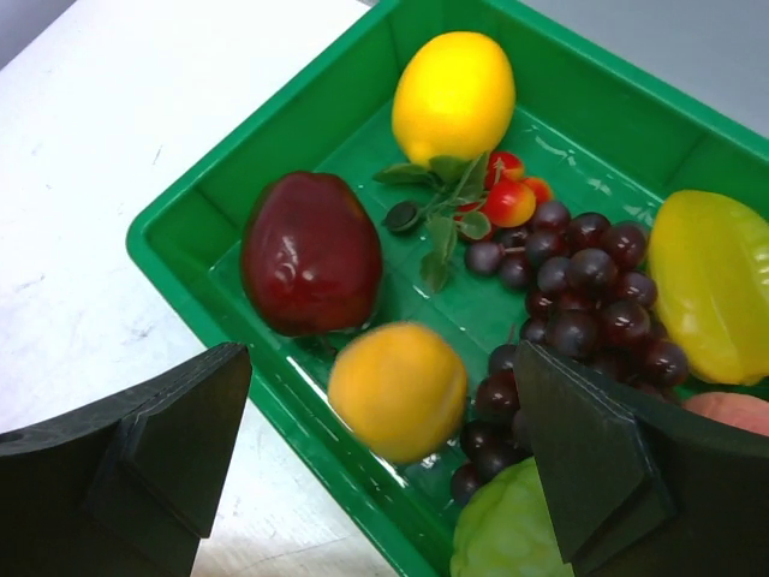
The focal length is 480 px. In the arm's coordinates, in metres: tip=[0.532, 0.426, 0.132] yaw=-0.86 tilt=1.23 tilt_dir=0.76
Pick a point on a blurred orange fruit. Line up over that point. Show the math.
Blurred orange fruit: pixel (398, 392)
Going straight down, the gripper lands at: (393, 376)
Error right in the image: about 0.003 m
Error up in the image: about -0.006 m
Image right, in the arm's axes = (cos(yaw), sin(yaw)) = (cos(-0.86), sin(-0.86)) = (0.652, -0.758)
Image up, in the arm's axes = (-sin(yaw), cos(yaw)) = (0.758, 0.652)
Move = error right * image right + error up * image up = 0.003 * (0.652, -0.758) + (-0.006) * (0.758, 0.652) = (-0.003, -0.006) m
New position = tip + move = (0.532, 0.426) + (-0.003, -0.006) = (0.529, 0.420) m
Length of the move = sqrt((-0.003)^2 + (-0.006)^2) = 0.007 m
Lined up before the move (within 0.02 m)? 0.007 < 0.02, so yes
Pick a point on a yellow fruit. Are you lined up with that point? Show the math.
Yellow fruit: pixel (711, 287)
Going straight down, the gripper lands at: (393, 376)
Error right in the image: about 0.140 m
Error up in the image: about 0.038 m
Image right, in the arm's axes = (cos(yaw), sin(yaw)) = (cos(-0.86), sin(-0.86)) = (0.652, -0.758)
Image up, in the arm's axes = (-sin(yaw), cos(yaw)) = (0.758, 0.652)
Move = error right * image right + error up * image up = 0.140 * (0.652, -0.758) + 0.038 * (0.758, 0.652) = (0.120, -0.081) m
New position = tip + move = (0.532, 0.426) + (0.120, -0.081) = (0.652, 0.345) m
Length of the move = sqrt(0.120^2 + (-0.081)^2) = 0.145 m
Lined up (within 0.02 m)? 0.145 >= 0.02, so no
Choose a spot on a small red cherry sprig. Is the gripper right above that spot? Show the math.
Small red cherry sprig: pixel (510, 197)
Going straight down, the gripper lands at: (393, 376)
Error right in the image: about 0.059 m
Error up in the image: about 0.094 m
Image right, in the arm's axes = (cos(yaw), sin(yaw)) = (cos(-0.86), sin(-0.86)) = (0.652, -0.758)
Image up, in the arm's axes = (-sin(yaw), cos(yaw)) = (0.758, 0.652)
Move = error right * image right + error up * image up = 0.059 * (0.652, -0.758) + 0.094 * (0.758, 0.652) = (0.110, 0.017) m
New position = tip + move = (0.532, 0.426) + (0.110, 0.017) = (0.642, 0.443) m
Length of the move = sqrt(0.110^2 + 0.017^2) = 0.111 m
Lined up (within 0.02 m)? 0.111 >= 0.02, so no
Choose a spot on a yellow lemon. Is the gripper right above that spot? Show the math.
Yellow lemon: pixel (454, 97)
Going straight down, the gripper lands at: (393, 376)
Error right in the image: about 0.033 m
Error up in the image: about 0.143 m
Image right, in the arm's axes = (cos(yaw), sin(yaw)) = (cos(-0.86), sin(-0.86)) = (0.652, -0.758)
Image up, in the arm's axes = (-sin(yaw), cos(yaw)) = (0.758, 0.652)
Move = error right * image right + error up * image up = 0.033 * (0.652, -0.758) + 0.143 * (0.758, 0.652) = (0.130, 0.068) m
New position = tip + move = (0.532, 0.426) + (0.130, 0.068) = (0.662, 0.494) m
Length of the move = sqrt(0.130^2 + 0.068^2) = 0.147 m
Lined up (within 0.02 m)? 0.147 >= 0.02, so no
